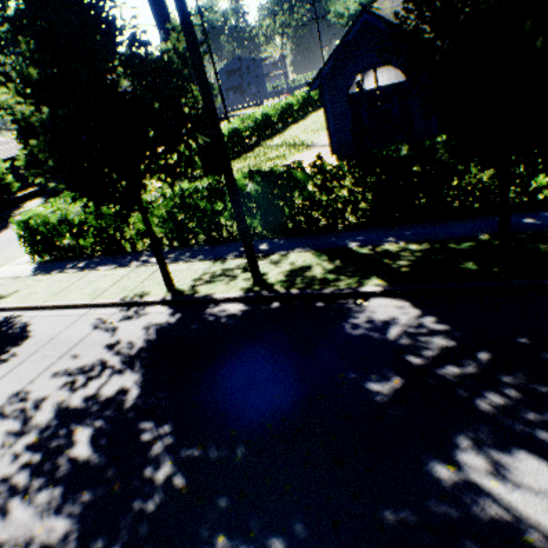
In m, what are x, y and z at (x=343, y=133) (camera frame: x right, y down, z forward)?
(2.90, -5.98, 19.10)

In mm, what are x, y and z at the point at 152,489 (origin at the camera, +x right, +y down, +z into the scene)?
(-1441, 2541, 5096)

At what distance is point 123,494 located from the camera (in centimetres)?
512

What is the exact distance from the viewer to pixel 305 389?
612cm

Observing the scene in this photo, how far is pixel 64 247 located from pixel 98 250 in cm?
241

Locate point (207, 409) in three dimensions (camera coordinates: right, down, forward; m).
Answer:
(-0.96, 1.93, 6.22)

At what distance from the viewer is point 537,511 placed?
393 centimetres

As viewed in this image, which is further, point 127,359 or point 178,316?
point 178,316

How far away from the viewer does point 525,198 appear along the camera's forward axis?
10596mm

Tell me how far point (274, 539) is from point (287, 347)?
3.31 m

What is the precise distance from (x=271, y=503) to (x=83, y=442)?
3127 millimetres

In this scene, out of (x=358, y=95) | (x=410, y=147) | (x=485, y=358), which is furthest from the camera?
(x=358, y=95)

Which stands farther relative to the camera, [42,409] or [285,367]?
[42,409]

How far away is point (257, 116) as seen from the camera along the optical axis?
33.7 metres

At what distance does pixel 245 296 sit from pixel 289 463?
14.8 feet

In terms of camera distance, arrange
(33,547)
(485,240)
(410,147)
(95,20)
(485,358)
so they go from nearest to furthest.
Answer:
1. (33,547)
2. (485,358)
3. (95,20)
4. (485,240)
5. (410,147)

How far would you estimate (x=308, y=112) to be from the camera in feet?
146

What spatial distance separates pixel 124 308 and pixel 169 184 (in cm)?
312

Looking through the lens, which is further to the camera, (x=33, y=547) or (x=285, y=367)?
(x=285, y=367)

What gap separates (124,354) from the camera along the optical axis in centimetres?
826

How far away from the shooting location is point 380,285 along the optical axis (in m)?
8.19

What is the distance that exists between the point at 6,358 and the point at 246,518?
7.38 m

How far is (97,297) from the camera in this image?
11.1 m
